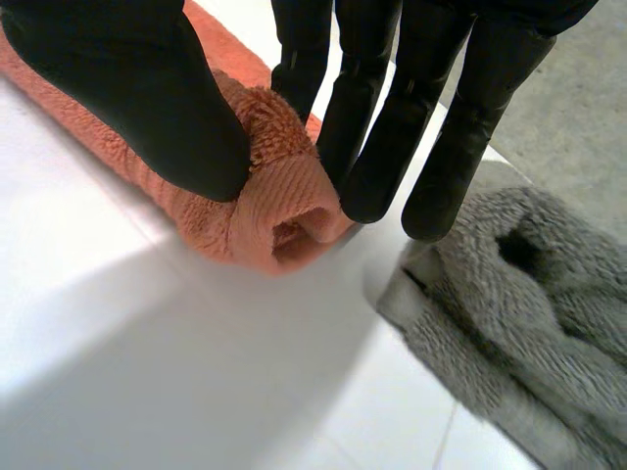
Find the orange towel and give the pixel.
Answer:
(278, 201)

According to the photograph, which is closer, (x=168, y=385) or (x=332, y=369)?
(x=168, y=385)

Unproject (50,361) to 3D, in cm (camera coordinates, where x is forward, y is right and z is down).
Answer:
(10.7, -7.2, 3.6)

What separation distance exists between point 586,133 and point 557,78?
8.2 centimetres

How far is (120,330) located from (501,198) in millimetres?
143

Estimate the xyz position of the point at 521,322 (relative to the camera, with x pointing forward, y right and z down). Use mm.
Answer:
(154, 85, 37)

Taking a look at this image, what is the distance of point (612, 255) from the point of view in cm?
14.6

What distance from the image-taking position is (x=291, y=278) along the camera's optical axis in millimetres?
173

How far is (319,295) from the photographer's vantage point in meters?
0.175

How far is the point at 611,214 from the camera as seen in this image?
0.525 metres

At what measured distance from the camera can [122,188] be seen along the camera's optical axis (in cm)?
15.3

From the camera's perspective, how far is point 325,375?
150 mm

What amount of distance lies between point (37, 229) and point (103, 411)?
0.214 ft

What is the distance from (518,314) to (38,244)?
0.178m

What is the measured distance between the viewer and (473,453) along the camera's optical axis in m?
0.162

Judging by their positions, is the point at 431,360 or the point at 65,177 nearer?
the point at 65,177

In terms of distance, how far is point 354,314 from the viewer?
0.178 m
